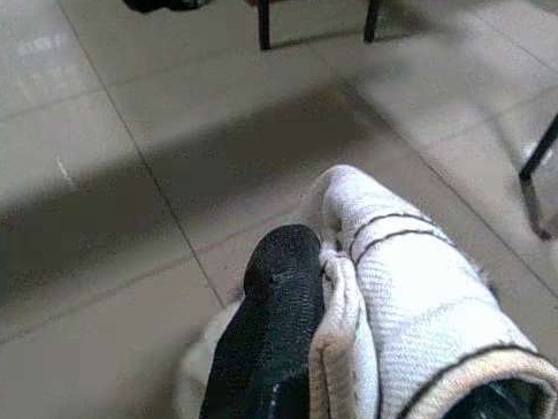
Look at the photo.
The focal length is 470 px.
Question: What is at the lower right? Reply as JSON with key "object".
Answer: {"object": "white cloth item with dark stitching"}

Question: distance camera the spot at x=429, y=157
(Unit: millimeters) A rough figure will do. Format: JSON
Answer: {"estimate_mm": 1032}

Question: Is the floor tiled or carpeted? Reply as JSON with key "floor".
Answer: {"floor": "tiled"}

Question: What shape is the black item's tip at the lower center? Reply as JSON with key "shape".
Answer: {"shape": "rounded"}

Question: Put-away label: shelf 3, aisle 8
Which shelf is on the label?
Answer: The label says shelf 3.

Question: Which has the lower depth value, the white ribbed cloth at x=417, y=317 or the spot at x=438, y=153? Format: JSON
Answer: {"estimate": "white ribbed cloth at x=417, y=317"}

